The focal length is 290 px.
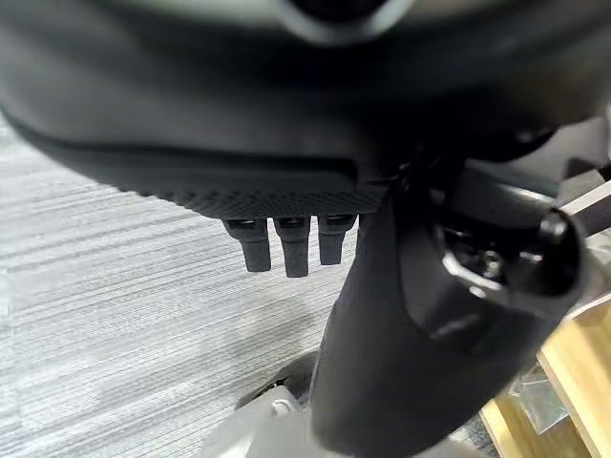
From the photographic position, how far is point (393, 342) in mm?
61

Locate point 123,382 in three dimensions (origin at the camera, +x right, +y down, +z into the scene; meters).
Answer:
(-0.344, 0.248, 0.510)

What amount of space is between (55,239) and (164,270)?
0.200 meters

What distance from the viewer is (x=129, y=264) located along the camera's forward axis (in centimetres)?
55.6

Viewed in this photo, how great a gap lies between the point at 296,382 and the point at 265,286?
7.72 inches

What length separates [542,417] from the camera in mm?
483

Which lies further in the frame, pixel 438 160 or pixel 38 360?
pixel 38 360

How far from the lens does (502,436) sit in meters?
0.548

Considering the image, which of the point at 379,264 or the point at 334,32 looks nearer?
the point at 334,32

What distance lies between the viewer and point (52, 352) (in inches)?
19.62

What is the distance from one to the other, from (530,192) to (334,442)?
0.276 feet

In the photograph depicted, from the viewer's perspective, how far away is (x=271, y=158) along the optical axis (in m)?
0.062

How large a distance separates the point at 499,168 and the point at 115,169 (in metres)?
0.078

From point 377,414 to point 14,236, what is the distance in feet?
2.390

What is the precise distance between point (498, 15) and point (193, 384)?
24.80 inches

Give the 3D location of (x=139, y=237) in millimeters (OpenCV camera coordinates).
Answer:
(-353, -7, 572)

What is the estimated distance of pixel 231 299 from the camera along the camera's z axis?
0.579 m

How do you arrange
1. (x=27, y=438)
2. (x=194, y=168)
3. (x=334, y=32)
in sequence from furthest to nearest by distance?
(x=27, y=438)
(x=194, y=168)
(x=334, y=32)

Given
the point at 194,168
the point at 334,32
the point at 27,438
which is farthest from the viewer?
the point at 27,438

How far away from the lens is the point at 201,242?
594 mm

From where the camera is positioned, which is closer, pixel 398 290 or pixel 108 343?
pixel 398 290

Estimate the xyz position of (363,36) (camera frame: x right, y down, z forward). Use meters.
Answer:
(0.006, -0.030, 0.043)

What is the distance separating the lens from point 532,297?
0.155 ft
